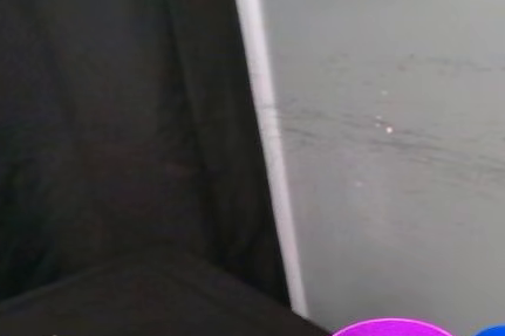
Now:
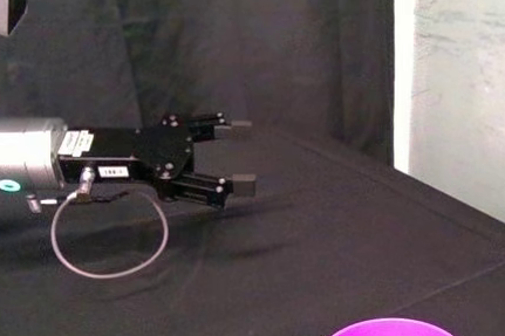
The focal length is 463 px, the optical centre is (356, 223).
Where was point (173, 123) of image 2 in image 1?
out of view
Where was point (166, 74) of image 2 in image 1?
[4, 224]
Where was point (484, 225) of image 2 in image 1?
out of view
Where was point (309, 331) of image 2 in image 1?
out of view
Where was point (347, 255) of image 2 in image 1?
out of view
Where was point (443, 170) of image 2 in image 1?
[331, 257]
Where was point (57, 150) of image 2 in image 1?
out of view
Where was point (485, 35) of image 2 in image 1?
[347, 135]
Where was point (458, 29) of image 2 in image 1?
[321, 127]
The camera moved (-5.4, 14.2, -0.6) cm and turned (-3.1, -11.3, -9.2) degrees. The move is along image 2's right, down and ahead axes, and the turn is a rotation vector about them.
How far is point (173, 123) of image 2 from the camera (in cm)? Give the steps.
Same point in image 1: out of view, so can't triangulate
Estimated depth ≈ 40.3 cm
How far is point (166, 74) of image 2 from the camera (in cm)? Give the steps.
Same point in image 1: (4, 224)
Lens distortion: too large to triangulate
Estimated depth ≈ 77.5 cm
